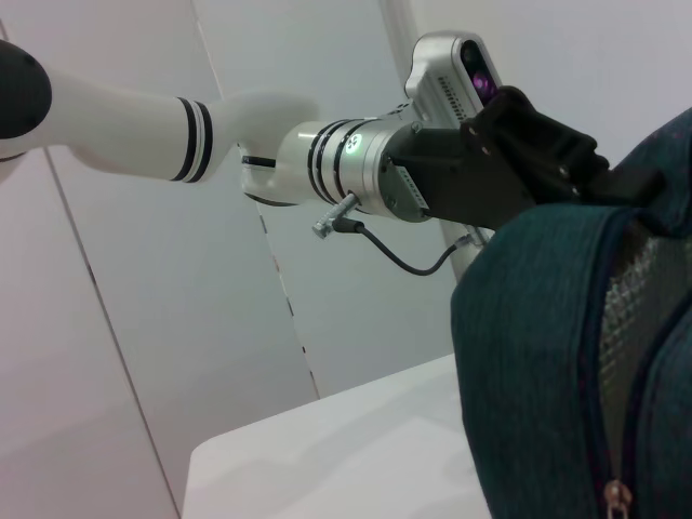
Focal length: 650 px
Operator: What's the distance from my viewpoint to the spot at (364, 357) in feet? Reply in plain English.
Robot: It's about 4.4 ft away.
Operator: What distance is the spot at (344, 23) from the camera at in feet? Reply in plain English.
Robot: Close to 3.9 ft.
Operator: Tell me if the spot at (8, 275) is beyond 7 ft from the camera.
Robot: No
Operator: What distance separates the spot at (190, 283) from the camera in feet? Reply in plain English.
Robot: Estimated at 4.3 ft.
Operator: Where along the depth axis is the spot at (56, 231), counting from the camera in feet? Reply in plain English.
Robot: Its depth is about 4.3 ft.
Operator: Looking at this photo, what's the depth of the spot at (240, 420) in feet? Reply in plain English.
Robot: 4.5 ft, roughly.
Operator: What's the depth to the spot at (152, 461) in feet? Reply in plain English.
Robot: Approximately 4.5 ft.
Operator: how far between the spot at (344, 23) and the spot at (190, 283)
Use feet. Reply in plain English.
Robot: ~1.9 ft
